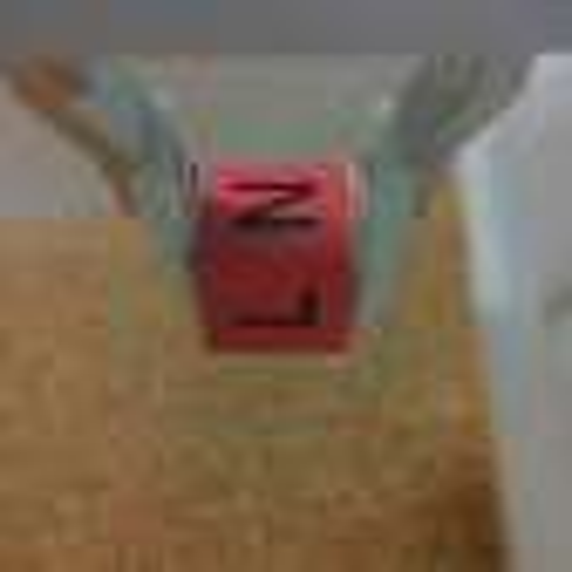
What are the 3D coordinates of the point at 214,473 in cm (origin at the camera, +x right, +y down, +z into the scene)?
(-2.9, 6.9, 26.7)

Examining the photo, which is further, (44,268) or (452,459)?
(44,268)

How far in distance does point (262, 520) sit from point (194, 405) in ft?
0.208

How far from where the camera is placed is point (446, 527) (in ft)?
0.770

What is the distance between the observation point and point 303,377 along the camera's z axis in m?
0.296

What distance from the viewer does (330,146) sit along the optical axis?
0.401 m

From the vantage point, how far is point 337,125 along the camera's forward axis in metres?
0.394

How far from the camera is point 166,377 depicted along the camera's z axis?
0.309m

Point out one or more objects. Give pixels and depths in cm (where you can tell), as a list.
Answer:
- granular cork table (241, 459): 27.0 cm
- pink block (282, 255)

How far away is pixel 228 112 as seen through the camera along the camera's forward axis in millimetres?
397

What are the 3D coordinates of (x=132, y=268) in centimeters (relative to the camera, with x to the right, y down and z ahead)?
(-8.2, -0.9, 36.8)

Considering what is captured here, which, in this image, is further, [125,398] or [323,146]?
[323,146]

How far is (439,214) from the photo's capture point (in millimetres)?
359

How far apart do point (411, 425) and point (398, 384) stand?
0.82 inches

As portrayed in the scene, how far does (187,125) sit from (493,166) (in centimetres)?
22.2

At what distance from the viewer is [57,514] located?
266 millimetres

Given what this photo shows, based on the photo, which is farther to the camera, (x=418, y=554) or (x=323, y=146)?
(x=323, y=146)

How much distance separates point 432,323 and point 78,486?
0.156 meters
